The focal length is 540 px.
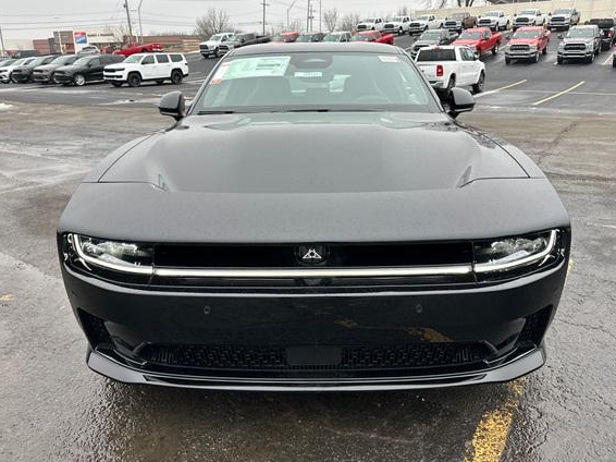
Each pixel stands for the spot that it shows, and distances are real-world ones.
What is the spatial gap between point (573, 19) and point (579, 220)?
55.0 meters

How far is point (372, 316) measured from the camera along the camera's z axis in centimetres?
187

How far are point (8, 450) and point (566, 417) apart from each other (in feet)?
7.62

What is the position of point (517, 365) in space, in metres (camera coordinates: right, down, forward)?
(0.80, 0.51, 2.05)

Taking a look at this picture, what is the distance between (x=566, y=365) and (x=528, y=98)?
17785 mm

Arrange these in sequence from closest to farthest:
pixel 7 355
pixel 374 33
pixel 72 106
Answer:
pixel 7 355 < pixel 72 106 < pixel 374 33

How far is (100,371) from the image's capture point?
6.94 ft

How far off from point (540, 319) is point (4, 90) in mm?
33562

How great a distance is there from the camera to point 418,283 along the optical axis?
6.12ft

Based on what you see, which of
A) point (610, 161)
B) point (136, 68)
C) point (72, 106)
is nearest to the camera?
point (610, 161)

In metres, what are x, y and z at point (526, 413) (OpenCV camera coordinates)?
(0.96, 0.80, 2.35)

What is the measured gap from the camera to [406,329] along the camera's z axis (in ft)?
6.22

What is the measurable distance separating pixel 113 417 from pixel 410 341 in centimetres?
136

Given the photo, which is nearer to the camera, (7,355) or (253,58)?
(7,355)

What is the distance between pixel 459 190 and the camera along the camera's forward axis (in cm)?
207

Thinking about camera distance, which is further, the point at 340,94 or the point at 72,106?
the point at 72,106

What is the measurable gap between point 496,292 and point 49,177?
22.7 ft

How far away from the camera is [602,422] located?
2.29m

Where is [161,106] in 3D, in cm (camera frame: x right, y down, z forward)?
(-105, -89, 385)

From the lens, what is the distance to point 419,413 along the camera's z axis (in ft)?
7.66

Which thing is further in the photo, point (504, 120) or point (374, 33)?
point (374, 33)

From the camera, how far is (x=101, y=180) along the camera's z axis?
2351 mm

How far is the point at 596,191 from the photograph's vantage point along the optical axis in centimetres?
606
